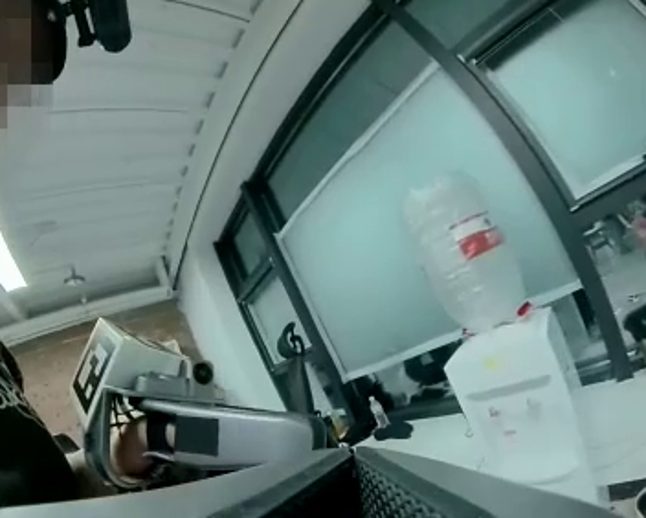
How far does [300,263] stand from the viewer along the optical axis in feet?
7.00

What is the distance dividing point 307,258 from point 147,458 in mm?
1927

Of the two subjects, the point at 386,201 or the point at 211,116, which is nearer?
the point at 386,201

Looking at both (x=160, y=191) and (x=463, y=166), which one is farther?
(x=160, y=191)

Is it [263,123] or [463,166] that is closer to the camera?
[463,166]

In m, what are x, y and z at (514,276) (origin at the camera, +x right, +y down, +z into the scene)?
(0.509, 0.031, 0.640)

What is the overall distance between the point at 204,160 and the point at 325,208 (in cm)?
113.7

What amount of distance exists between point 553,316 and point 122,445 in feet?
3.02

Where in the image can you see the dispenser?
(512,390)

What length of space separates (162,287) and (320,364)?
94.84 inches

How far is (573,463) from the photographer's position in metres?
0.41

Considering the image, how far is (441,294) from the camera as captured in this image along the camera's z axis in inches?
28.93

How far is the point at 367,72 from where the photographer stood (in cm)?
154.8

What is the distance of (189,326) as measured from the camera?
3384 millimetres

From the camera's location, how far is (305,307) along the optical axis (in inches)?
81.51

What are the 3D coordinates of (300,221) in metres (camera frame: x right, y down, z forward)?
(-0.170, -0.278, 2.072)

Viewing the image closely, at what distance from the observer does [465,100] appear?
3.666 ft

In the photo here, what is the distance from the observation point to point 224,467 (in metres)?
0.12
